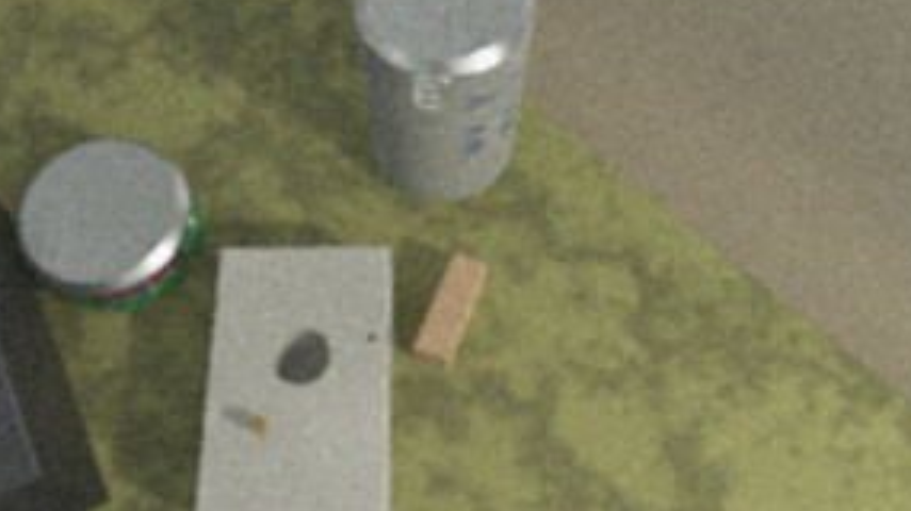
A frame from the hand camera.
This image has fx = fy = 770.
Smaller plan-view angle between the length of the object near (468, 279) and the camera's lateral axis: 69°
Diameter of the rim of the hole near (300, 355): 3 centimeters
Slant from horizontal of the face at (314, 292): 0°
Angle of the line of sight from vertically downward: 25°
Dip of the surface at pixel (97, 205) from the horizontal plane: 0°
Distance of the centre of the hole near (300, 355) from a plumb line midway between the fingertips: 12 centimeters
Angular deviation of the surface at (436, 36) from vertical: 90°
